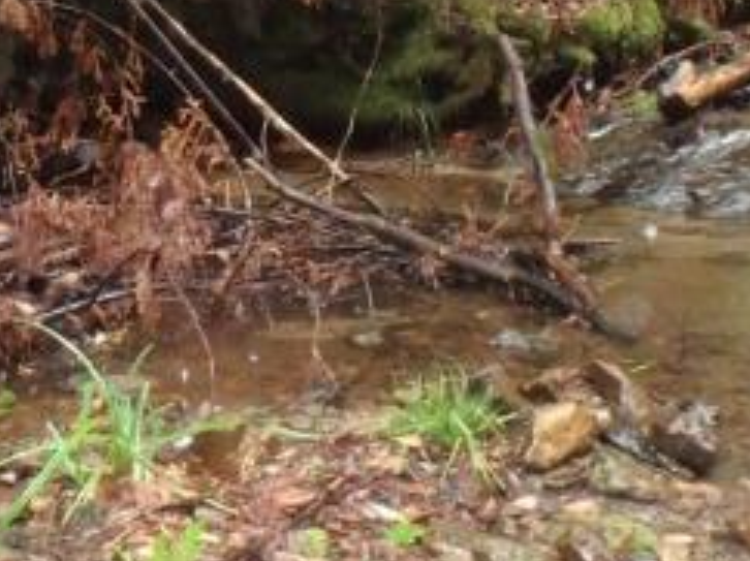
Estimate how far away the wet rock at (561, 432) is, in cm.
349.8
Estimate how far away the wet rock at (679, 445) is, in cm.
345.7
